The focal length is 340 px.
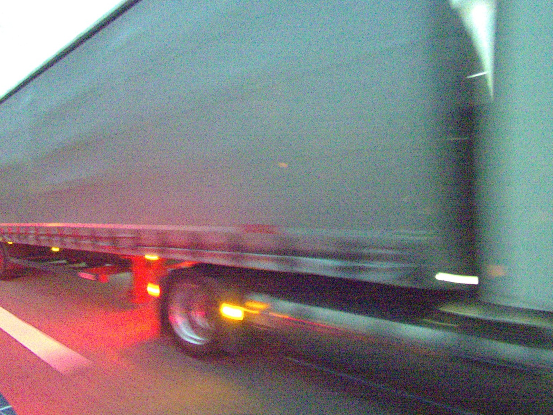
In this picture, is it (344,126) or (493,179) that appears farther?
(344,126)

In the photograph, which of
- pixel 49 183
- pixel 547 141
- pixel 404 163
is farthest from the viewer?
pixel 49 183

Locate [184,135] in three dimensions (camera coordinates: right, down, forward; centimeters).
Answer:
(-92, -70, 336)

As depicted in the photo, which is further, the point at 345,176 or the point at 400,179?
the point at 345,176

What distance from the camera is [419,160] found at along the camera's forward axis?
84.6 inches

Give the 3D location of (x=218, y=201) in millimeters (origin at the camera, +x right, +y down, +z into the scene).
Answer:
(-534, -56, 3118)

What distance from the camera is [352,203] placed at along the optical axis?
2386 mm

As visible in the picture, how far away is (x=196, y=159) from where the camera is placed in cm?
327

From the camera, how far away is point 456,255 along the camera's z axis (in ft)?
6.63

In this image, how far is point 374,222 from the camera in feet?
7.57

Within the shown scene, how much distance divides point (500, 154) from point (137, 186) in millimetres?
3417

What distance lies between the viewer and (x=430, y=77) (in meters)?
2.10

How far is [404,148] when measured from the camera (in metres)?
2.19

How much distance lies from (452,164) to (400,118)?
16.4 inches

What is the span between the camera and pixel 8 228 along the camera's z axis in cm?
680

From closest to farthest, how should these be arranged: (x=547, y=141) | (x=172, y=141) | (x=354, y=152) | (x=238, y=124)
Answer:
(x=547, y=141), (x=354, y=152), (x=238, y=124), (x=172, y=141)

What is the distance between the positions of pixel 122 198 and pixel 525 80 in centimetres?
387

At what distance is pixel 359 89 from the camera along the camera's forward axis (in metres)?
2.30

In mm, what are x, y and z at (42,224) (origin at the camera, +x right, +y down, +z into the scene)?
(-3946, 282, 5538)

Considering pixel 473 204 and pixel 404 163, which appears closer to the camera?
pixel 473 204

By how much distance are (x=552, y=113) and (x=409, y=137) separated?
2.16 ft

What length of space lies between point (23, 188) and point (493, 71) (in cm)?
733

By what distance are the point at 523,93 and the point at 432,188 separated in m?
0.62
